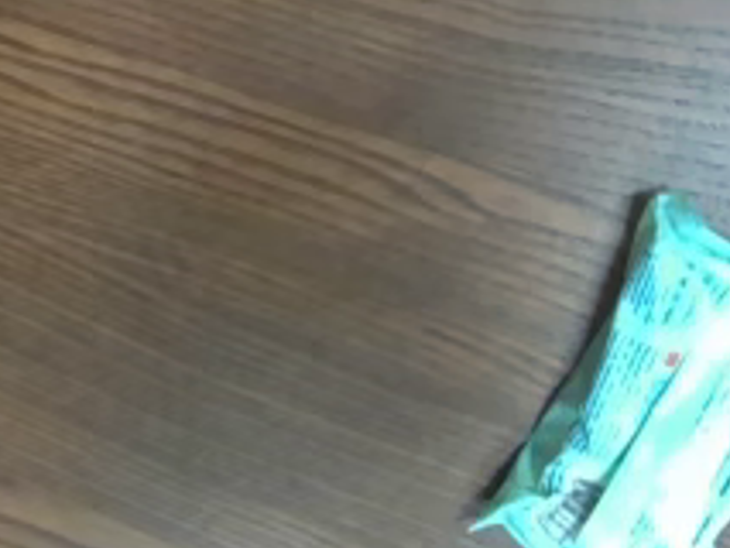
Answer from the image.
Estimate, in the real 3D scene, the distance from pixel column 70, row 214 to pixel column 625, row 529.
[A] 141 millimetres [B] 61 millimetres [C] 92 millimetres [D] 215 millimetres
D
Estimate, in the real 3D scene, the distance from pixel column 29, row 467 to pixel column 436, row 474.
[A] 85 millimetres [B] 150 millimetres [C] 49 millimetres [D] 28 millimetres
B
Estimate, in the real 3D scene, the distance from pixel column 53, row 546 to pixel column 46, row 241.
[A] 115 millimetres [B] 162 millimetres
A
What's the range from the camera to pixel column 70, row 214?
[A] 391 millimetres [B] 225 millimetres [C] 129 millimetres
A
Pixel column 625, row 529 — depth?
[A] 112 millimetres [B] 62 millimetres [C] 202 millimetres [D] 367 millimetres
D
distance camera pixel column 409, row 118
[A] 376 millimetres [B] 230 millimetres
A
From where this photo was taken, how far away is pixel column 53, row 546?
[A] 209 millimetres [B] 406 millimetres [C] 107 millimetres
B
